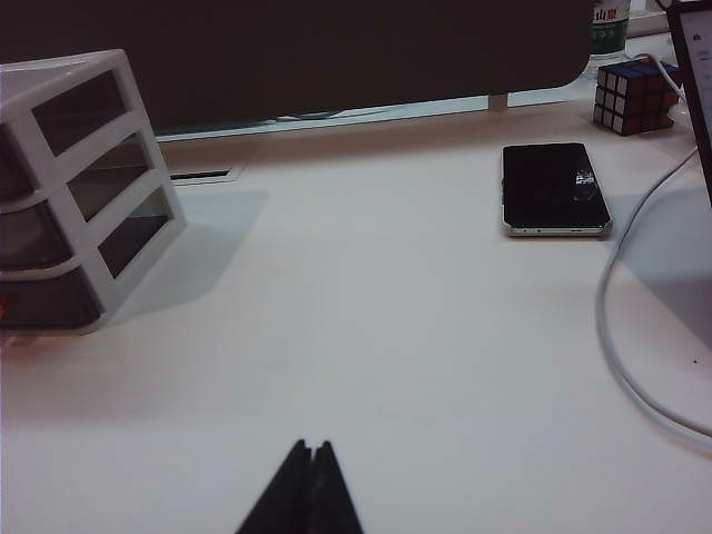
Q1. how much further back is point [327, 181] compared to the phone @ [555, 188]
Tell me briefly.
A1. My estimate is 9.3 centimetres.

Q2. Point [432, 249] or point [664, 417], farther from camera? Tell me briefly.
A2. I think point [432, 249].

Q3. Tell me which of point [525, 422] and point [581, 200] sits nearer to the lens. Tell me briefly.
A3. Looks like point [525, 422].

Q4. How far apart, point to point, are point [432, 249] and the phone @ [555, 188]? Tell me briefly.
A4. 11.6 centimetres or so.

